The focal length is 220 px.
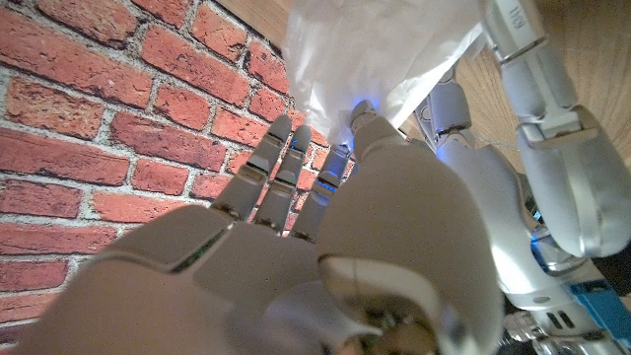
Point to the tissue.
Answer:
(365,49)

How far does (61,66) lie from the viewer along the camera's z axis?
304mm

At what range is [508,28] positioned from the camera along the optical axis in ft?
0.32

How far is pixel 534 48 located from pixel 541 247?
9.6 cm

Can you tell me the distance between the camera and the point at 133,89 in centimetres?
35.6

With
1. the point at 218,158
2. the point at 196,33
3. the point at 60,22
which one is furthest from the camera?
the point at 218,158

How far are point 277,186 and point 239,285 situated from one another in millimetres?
75

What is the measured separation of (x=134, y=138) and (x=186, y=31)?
0.19 m

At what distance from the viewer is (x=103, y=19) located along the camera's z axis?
31.0 cm

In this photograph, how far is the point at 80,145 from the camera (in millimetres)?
346

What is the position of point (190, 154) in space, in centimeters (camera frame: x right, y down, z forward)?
(-26.2, -5.8, 44.6)

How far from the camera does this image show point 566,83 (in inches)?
3.66

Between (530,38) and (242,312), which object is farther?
(530,38)

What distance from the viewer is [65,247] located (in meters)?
0.39

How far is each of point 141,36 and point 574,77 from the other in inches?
20.59

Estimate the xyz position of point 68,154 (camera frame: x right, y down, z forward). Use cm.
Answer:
(-39.2, -4.5, 34.2)

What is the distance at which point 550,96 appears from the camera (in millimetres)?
96

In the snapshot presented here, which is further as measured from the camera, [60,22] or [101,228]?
[101,228]
